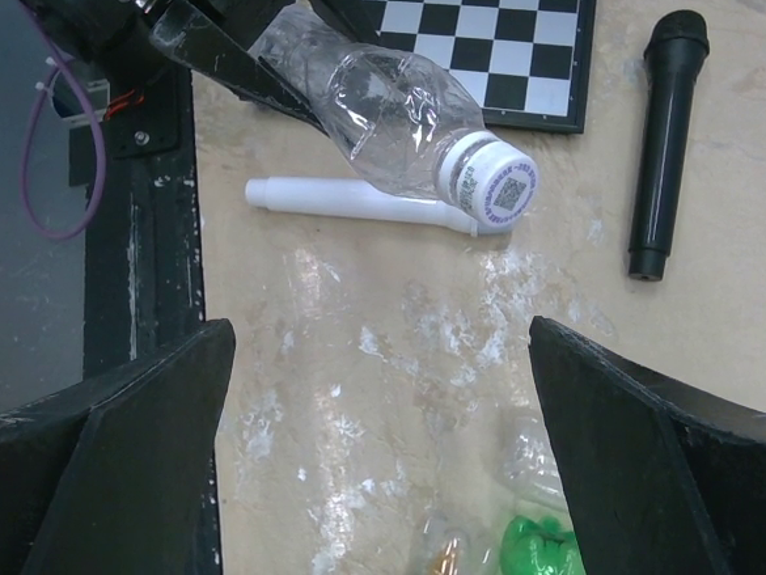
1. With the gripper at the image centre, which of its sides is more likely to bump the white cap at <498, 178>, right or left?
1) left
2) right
2
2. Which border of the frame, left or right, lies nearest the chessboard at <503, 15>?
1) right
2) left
1
